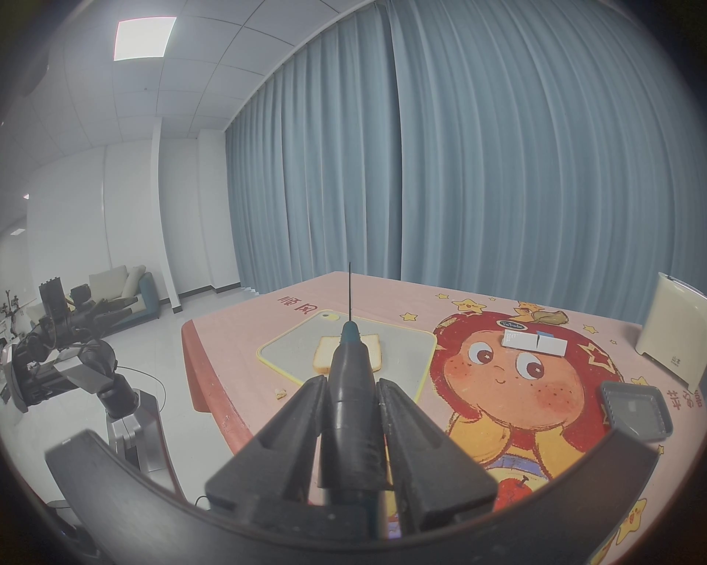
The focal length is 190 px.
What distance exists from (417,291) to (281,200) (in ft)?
5.83

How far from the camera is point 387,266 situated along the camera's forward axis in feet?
3.86

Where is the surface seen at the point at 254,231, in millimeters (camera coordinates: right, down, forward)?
(-1304, -677, 2331)

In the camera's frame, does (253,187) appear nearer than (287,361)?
No

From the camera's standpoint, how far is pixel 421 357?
26.4 cm

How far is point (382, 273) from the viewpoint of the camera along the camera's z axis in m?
1.25

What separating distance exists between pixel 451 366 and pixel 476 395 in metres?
0.06

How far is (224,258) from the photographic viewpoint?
9.708ft

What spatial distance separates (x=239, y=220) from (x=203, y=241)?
0.93m

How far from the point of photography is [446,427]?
0.16 meters

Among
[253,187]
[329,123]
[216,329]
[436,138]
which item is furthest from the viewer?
[253,187]

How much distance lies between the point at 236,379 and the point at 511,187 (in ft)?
3.81

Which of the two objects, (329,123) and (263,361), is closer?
(263,361)

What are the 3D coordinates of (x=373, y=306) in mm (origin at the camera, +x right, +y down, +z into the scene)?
(48, 58, 452)

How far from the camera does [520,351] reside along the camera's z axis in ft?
0.79

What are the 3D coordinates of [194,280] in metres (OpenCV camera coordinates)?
(-2.825, -0.041, 2.820)

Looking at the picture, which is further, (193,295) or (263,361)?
(193,295)

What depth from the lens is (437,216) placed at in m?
0.94

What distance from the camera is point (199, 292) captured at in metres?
2.92

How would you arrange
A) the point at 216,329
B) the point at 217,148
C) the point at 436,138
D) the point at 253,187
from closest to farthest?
the point at 216,329 < the point at 436,138 < the point at 253,187 < the point at 217,148

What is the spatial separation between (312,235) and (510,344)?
1.59 meters

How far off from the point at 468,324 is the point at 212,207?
12.313 feet

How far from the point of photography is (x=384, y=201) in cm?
108.5
